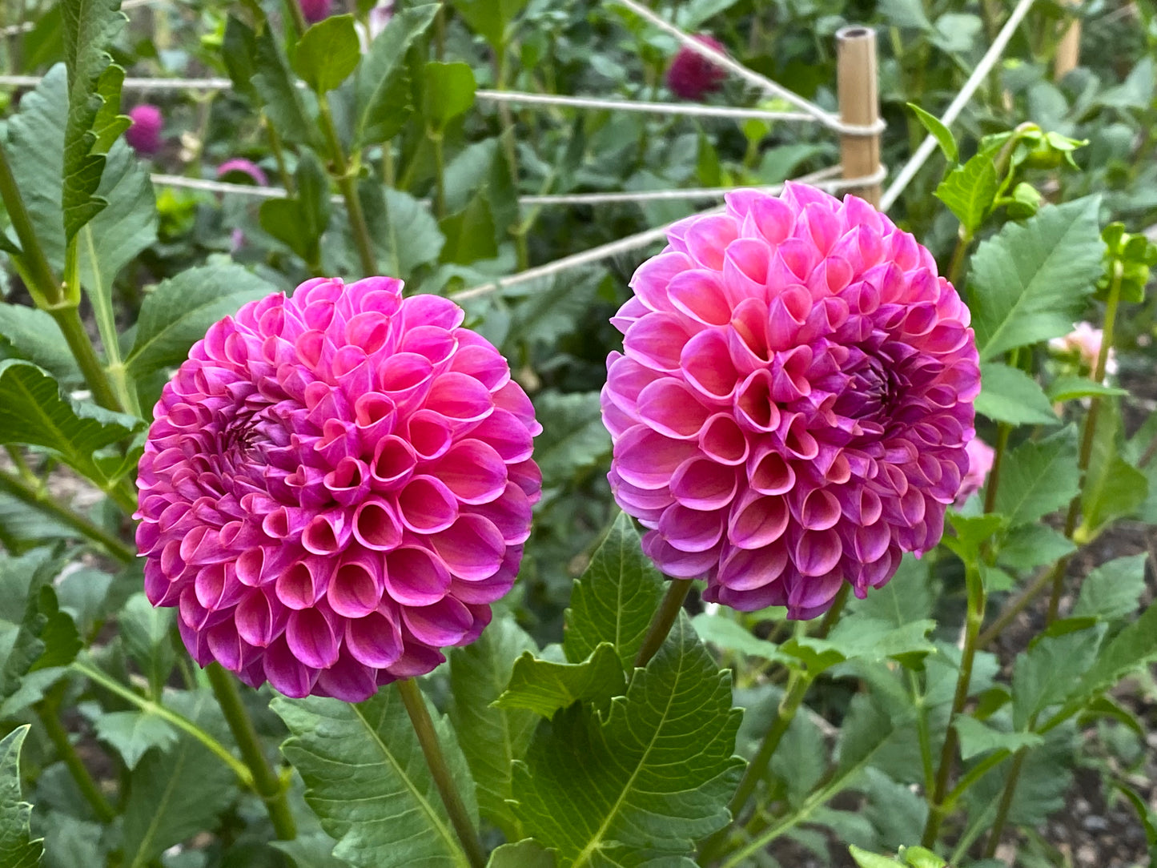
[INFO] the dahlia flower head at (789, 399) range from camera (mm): 340
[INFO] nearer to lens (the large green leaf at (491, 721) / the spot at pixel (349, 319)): spot at pixel (349, 319)
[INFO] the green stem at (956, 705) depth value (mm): 461
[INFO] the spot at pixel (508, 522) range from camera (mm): 346
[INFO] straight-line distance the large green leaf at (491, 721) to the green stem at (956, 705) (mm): 151
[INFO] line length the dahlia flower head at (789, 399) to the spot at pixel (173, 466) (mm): 144
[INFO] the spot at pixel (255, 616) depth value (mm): 338
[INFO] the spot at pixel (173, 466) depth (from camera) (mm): 347
